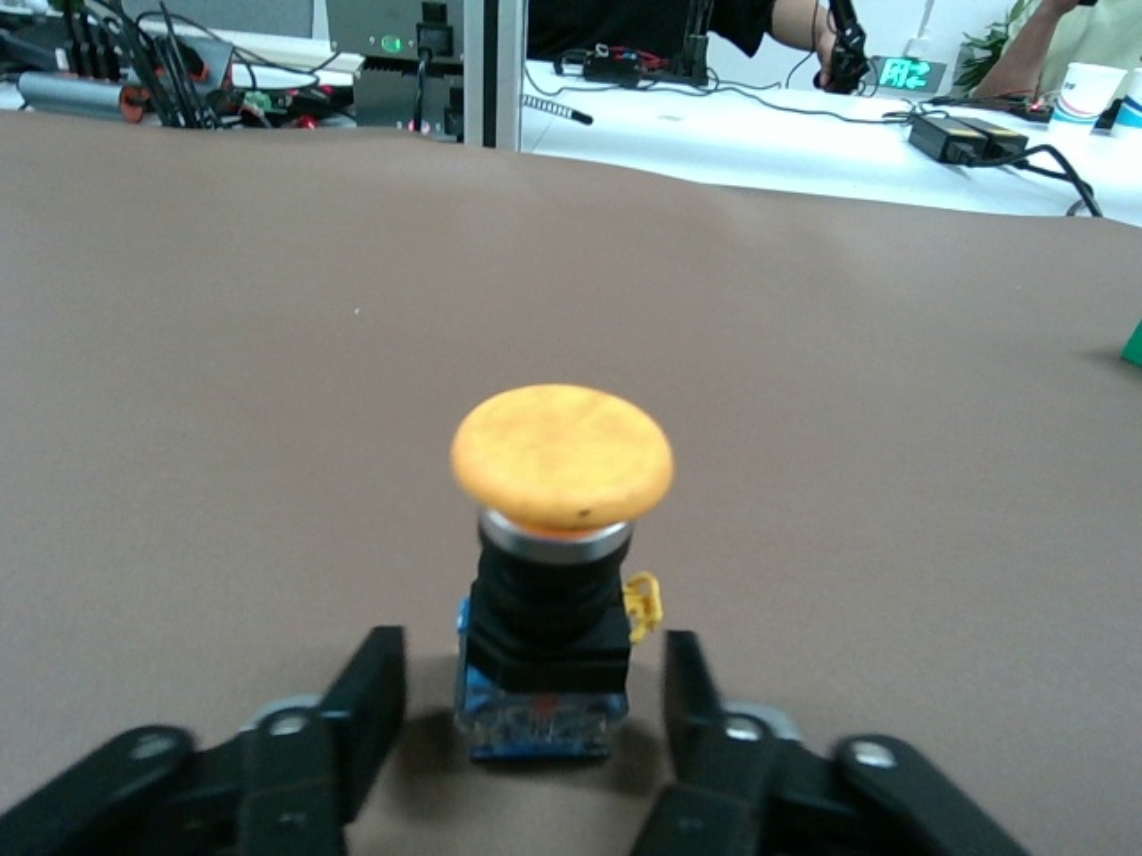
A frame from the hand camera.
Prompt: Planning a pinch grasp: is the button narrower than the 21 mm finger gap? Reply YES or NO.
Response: NO

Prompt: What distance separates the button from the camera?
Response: 112 mm

